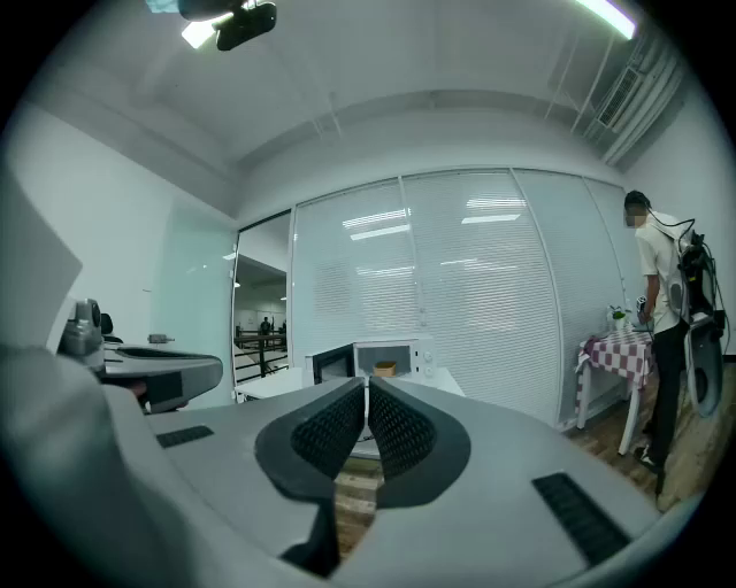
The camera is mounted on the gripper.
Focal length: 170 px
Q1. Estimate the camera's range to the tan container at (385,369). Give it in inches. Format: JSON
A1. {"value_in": 35.5}

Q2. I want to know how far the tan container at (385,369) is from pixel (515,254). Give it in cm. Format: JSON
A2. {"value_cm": 127.5}

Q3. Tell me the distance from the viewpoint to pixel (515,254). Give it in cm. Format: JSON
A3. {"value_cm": 108.0}

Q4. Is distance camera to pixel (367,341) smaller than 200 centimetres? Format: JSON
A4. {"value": true}

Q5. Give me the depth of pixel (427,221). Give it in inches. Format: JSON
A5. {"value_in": 51.2}

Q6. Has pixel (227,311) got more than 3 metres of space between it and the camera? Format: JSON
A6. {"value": false}

